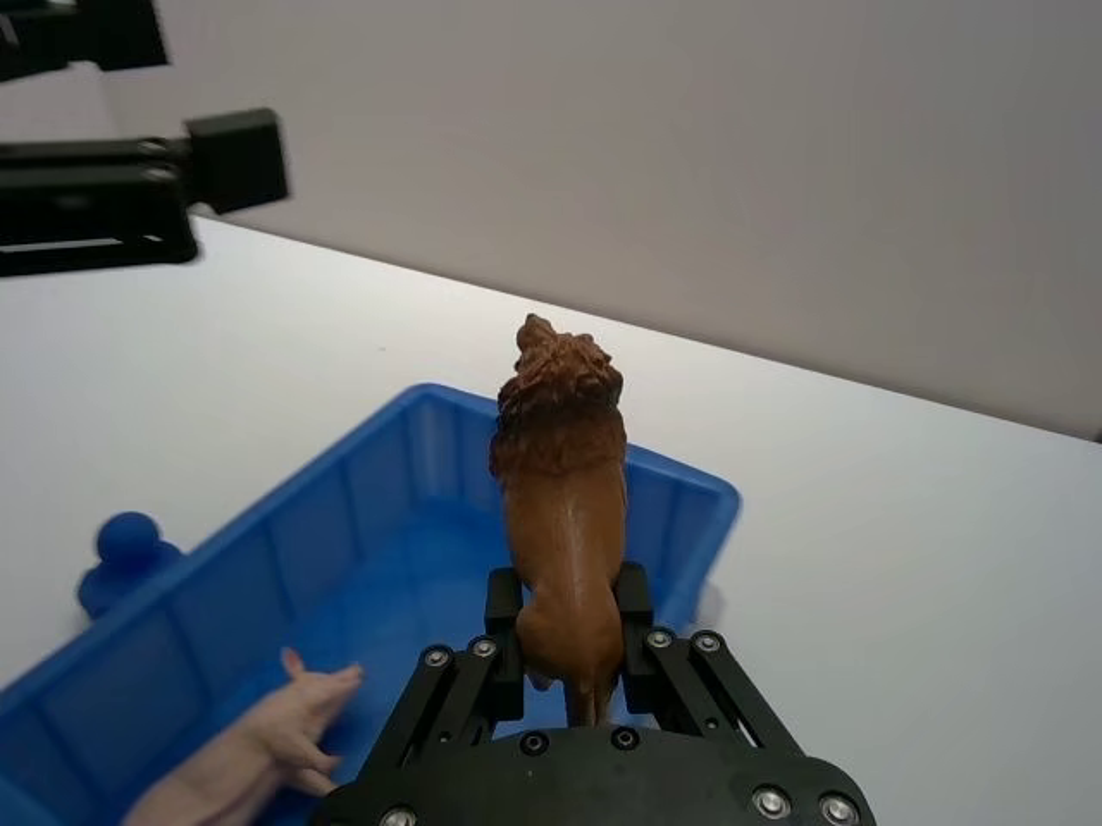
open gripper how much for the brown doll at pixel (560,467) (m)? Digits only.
0.029
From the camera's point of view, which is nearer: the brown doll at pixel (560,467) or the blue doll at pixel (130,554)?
brown doll
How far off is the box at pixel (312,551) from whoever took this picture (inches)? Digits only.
12.1
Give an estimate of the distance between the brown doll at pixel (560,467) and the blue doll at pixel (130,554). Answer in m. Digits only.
0.248
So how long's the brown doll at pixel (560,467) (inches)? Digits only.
3.2
